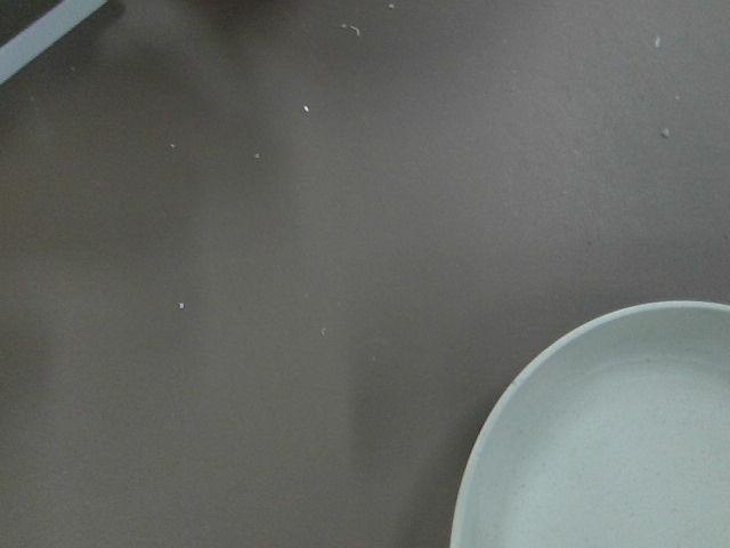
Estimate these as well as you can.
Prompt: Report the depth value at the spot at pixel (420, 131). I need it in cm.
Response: approx. 25.7 cm

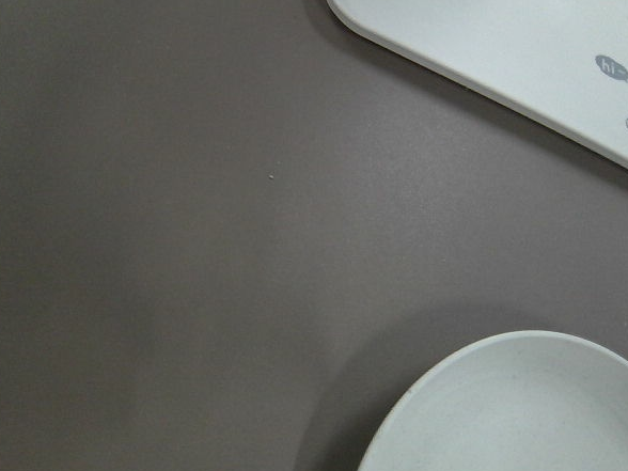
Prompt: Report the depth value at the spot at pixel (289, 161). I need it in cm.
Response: approx. 24.5 cm

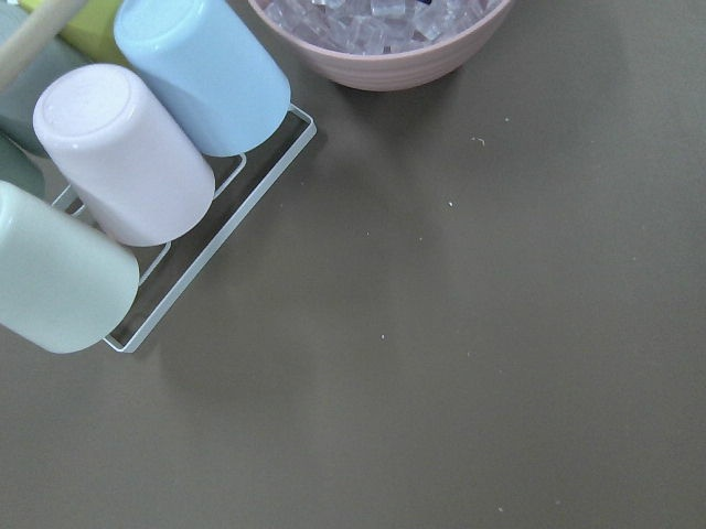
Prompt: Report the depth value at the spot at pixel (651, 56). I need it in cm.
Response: approx. 38.7 cm

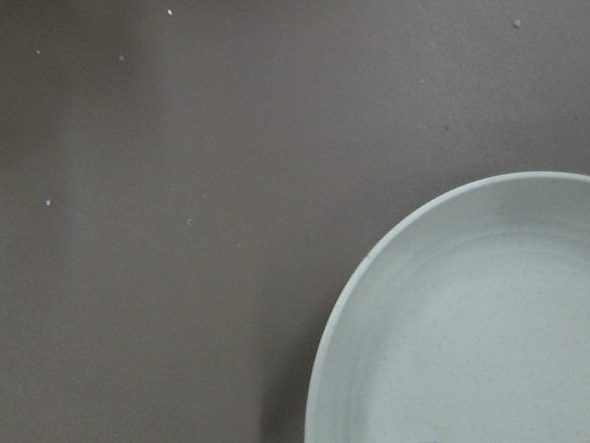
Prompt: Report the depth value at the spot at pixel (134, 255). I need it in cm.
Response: approx. 18.6 cm

